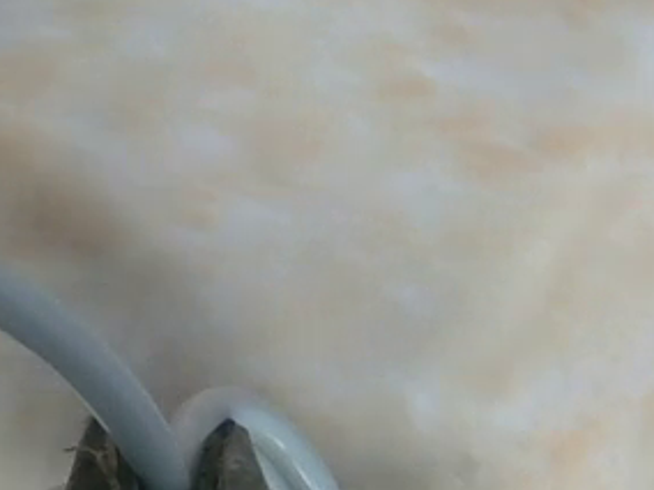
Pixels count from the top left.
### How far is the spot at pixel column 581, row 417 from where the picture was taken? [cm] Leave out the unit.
28.1

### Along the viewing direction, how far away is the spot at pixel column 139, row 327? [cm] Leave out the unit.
18.3

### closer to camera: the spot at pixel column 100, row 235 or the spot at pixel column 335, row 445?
spot at pixel column 100, row 235

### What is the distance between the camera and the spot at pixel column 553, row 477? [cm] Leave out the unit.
28.9

